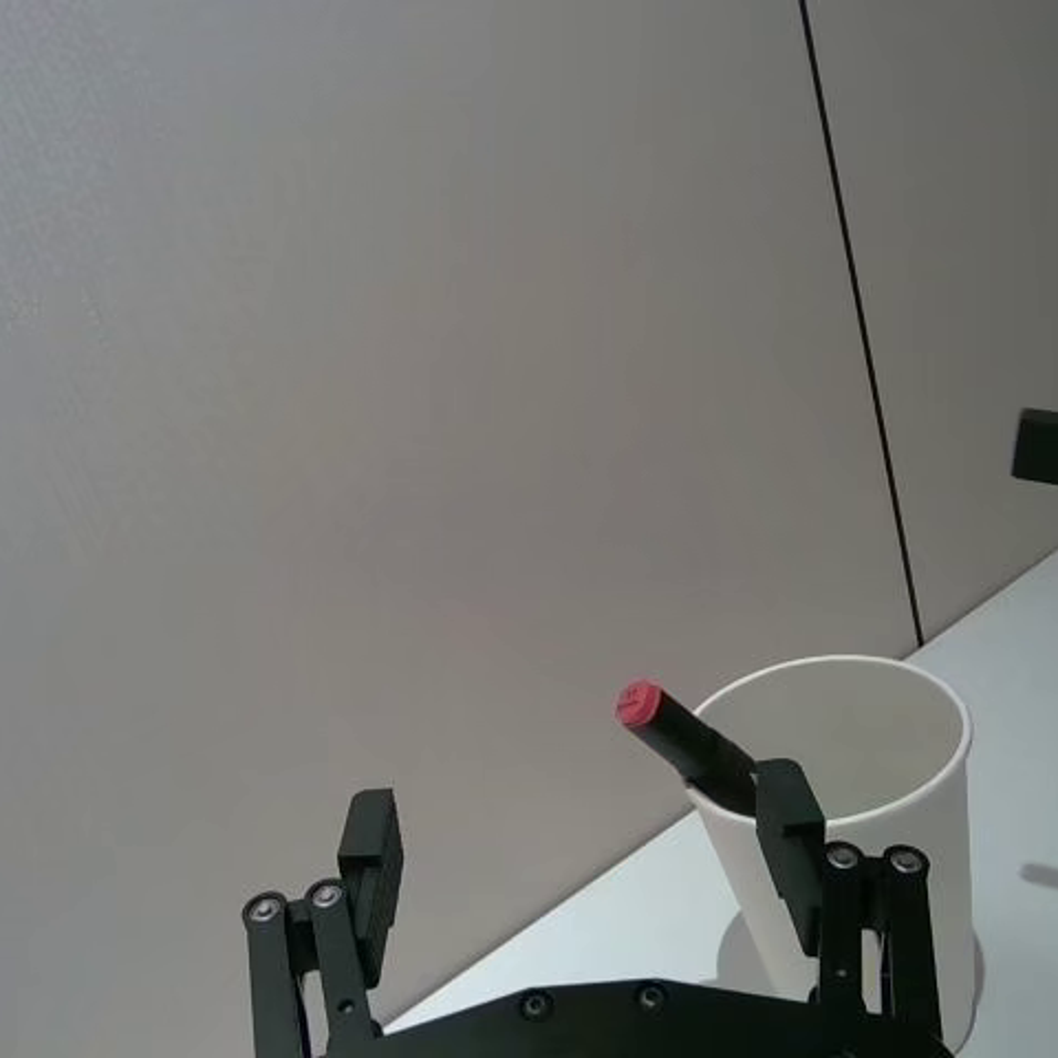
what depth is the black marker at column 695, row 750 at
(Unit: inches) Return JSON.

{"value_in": 10.0}

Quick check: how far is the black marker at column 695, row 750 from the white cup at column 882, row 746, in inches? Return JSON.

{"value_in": 3.3}

